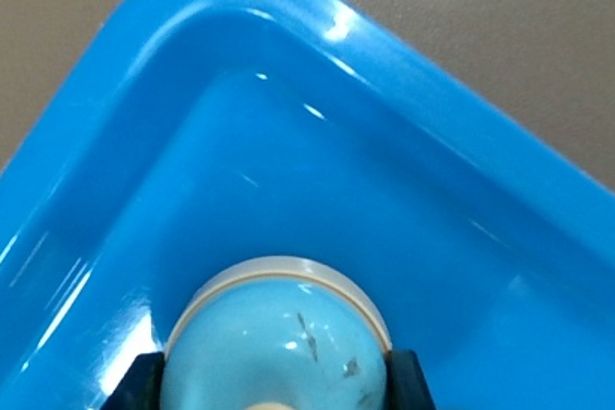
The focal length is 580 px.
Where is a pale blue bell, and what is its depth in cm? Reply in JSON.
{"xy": [280, 334], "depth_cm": 12.7}
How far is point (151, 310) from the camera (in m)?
0.173
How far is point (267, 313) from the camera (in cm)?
13.0
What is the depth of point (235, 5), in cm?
13.9
